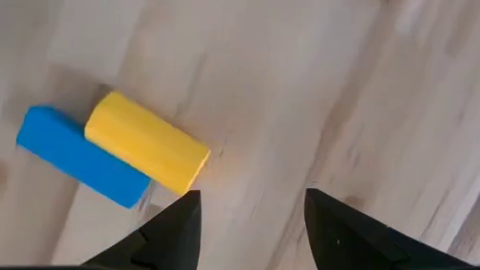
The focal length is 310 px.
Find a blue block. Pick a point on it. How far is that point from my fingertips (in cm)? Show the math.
Where the fingertips would meet: at (257, 201), depth ≈ 10.9 cm
Blue block: at (51, 135), depth ≈ 16.7 cm
Ahead = object depth - fingertip depth = 16.7 - 10.9 = 5.8 cm
Right of the fingertips ≈ -10.6 cm
Down from the fingertips ≈ -2.6 cm
Distance = sqrt(ahead^2 + right^2 + down^2) = sqrt(5.8^2 + (-10.6)^2 + (-2.6)^2) = 12.4 cm
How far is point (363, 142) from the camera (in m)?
0.18
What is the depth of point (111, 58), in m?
0.17
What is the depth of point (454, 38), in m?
0.17
